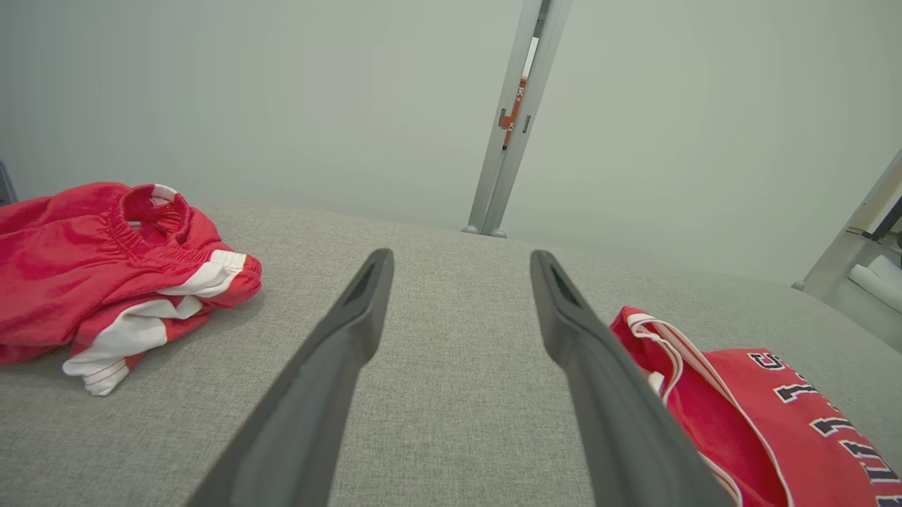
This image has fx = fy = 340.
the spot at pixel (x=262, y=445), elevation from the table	14.7 cm
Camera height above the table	20.7 cm
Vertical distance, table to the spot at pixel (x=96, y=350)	2.7 cm
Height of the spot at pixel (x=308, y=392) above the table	14.7 cm
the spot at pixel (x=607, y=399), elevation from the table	15.6 cm
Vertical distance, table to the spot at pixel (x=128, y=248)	2.0 cm
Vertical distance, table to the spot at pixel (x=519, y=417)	0.0 cm
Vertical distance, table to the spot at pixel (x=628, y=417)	15.7 cm
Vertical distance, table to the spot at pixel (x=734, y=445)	2.3 cm
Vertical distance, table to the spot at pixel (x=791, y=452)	2.7 cm
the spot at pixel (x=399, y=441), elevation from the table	0.0 cm
